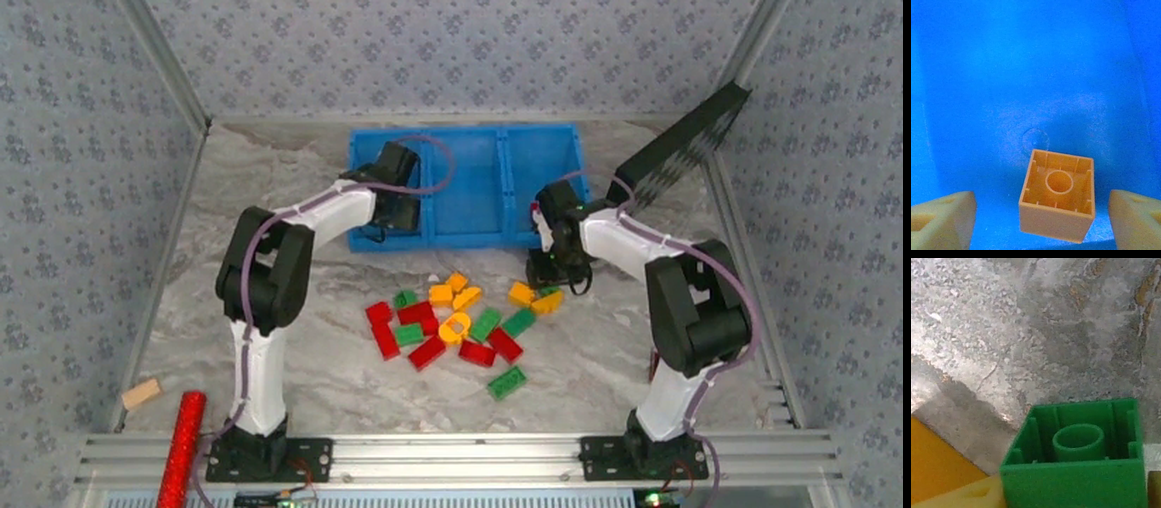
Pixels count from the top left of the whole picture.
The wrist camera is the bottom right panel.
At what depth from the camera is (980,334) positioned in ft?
0.341

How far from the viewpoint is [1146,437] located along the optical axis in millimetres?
104

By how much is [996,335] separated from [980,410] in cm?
2.5

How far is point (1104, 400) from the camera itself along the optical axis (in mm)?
101

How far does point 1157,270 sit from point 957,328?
2.29 inches

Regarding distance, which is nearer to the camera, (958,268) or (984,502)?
(984,502)

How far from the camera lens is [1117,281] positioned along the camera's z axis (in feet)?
0.293

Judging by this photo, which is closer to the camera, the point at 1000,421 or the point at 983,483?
the point at 983,483

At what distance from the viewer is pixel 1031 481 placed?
0.080 m

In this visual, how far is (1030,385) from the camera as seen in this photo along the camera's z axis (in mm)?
106

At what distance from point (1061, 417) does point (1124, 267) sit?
0.045 meters

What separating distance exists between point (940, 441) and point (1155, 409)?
0.068m

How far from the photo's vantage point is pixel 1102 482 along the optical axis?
7.6cm

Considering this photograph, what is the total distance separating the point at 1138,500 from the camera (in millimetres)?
76

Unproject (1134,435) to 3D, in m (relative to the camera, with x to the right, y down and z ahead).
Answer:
(0.025, 0.013, 0.088)

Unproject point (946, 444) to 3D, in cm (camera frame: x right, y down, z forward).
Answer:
(-2.8, 1.9, 11.9)
